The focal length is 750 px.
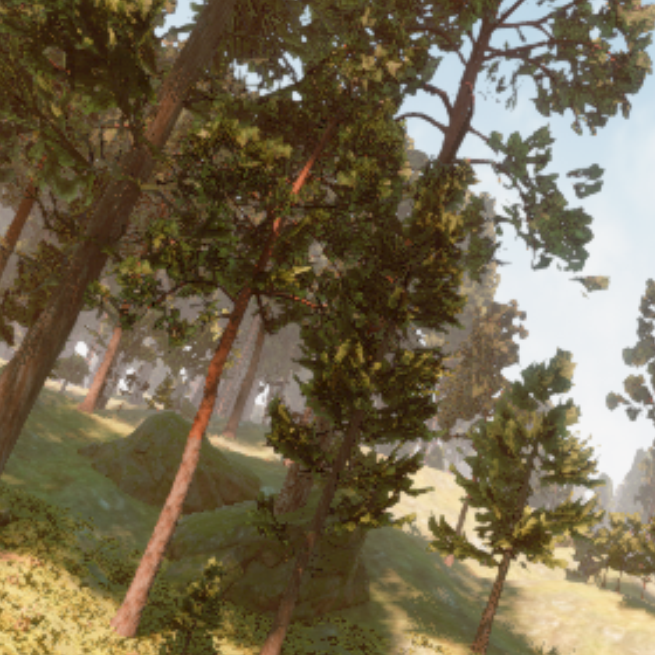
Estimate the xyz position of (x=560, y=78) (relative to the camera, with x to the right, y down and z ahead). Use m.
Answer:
(15.11, -15.95, 47.06)

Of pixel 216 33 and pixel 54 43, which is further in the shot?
pixel 216 33

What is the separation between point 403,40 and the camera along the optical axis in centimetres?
3763

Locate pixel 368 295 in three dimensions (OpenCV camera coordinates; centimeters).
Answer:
(206, -142, 3471)

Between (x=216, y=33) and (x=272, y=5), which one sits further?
(x=272, y=5)

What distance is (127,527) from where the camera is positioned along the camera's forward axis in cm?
3943

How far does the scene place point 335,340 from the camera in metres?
32.3

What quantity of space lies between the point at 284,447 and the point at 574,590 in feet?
101

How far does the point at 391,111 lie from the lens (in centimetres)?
3514

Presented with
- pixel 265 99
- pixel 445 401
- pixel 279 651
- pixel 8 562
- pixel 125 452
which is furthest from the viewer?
pixel 445 401

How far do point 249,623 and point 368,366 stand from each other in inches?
503

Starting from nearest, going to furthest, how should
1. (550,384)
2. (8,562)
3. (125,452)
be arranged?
(8,562), (550,384), (125,452)

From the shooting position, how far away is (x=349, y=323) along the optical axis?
3240 cm

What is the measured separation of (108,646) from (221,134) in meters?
18.6

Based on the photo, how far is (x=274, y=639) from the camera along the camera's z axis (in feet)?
101

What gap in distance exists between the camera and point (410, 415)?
32.3 m

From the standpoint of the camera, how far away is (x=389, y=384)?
34.0 m

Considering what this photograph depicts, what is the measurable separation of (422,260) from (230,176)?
1027cm

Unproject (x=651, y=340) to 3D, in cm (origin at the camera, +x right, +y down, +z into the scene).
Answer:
(3148, 130, 6931)

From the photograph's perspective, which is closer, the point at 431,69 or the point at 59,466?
the point at 59,466

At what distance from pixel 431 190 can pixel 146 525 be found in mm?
22867

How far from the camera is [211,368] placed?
3065 cm

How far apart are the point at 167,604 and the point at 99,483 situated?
36.9 feet
